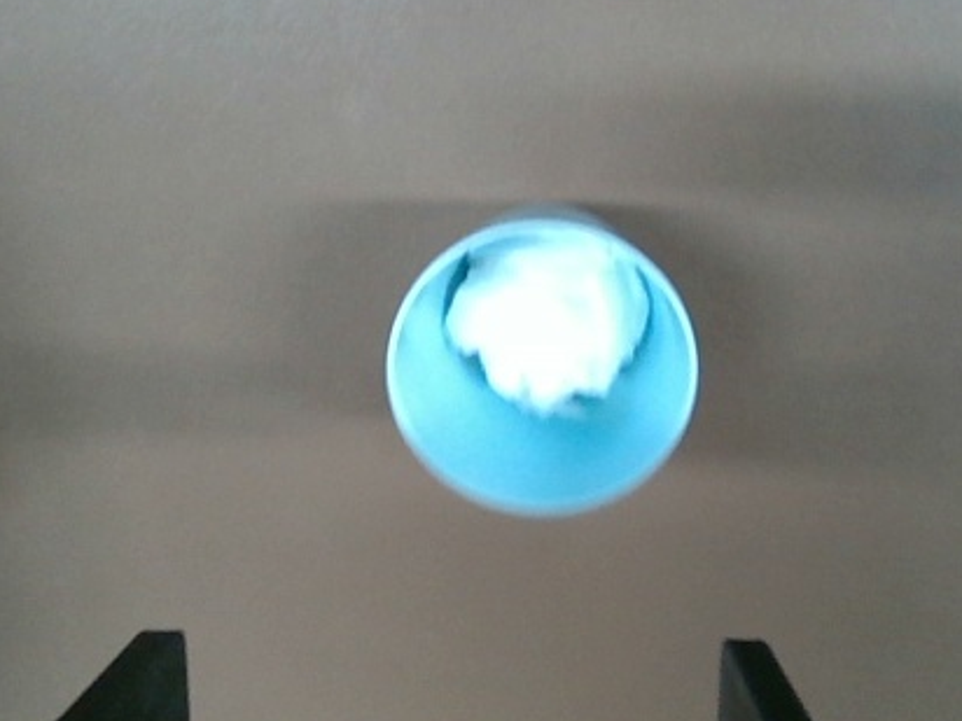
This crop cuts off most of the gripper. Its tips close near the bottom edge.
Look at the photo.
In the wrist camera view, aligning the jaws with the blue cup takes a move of 10 millimetres to the right and 22 millimetres up.
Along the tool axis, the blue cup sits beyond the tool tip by 98 millimetres.
